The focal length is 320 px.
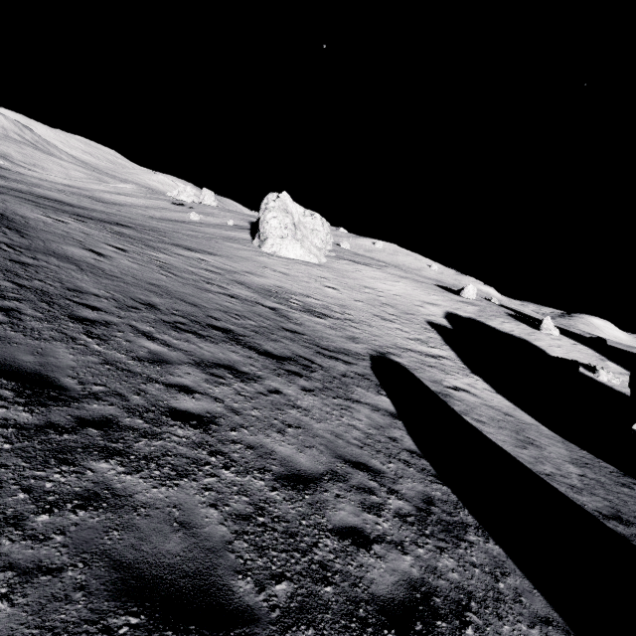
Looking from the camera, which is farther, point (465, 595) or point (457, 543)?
point (457, 543)

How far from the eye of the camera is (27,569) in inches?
99.1

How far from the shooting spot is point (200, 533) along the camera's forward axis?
3508 millimetres

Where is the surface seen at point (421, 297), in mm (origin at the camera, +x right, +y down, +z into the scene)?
(11338, -2224, 34719)

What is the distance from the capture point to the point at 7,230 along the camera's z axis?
40.1 ft

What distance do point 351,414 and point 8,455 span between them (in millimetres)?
6900

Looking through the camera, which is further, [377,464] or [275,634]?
[377,464]

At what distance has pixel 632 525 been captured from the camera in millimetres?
8523

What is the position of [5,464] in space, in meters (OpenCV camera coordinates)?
(-3.24, 1.52, 3.29)

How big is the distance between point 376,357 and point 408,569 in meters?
12.0

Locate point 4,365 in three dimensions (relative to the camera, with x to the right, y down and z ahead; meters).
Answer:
(-4.70, 0.71, 4.77)

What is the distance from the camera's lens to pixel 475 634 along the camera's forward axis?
12.1 ft

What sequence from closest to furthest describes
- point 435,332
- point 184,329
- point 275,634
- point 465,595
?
point 275,634, point 465,595, point 184,329, point 435,332

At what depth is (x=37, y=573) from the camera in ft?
8.27

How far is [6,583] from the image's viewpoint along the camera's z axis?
2381 millimetres

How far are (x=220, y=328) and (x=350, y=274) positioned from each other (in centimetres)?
2687

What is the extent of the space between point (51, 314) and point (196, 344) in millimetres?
3218

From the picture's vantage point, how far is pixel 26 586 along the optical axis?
7.92 ft

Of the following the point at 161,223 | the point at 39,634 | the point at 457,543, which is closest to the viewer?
the point at 39,634

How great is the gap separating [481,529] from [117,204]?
68.1m

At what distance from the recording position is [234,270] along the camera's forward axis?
2270 centimetres

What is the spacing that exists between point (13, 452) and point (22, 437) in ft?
0.88

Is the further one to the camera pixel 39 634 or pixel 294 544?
pixel 294 544
